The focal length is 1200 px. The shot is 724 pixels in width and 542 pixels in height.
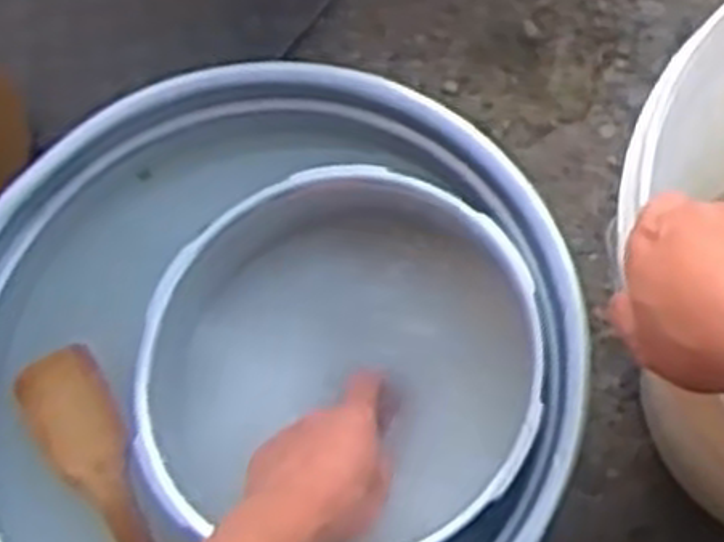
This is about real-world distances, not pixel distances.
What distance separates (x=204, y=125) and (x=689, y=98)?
1.241ft

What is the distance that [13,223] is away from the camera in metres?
0.850

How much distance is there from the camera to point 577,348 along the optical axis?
744 mm

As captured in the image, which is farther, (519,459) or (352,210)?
(352,210)

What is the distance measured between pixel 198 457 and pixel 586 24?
47.4cm

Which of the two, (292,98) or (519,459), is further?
(292,98)

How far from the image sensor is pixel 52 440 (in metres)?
0.831

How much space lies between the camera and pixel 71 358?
85.0cm

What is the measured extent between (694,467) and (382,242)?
10.82 inches

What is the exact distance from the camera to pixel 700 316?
1.486ft

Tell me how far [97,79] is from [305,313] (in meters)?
0.345

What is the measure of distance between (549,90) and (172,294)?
1.212ft

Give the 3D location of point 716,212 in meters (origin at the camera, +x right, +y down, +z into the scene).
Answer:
(0.154, -0.026, 0.507)

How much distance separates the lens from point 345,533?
0.714 m

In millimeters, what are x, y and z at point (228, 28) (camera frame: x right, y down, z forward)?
(-110, -209, 1070)

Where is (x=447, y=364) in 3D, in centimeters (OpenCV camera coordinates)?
(6.1, 6.6, 84.4)

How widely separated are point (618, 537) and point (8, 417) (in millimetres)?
422

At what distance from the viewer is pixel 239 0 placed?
3.523 feet

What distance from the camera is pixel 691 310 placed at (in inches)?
18.00

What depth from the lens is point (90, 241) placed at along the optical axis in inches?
33.93
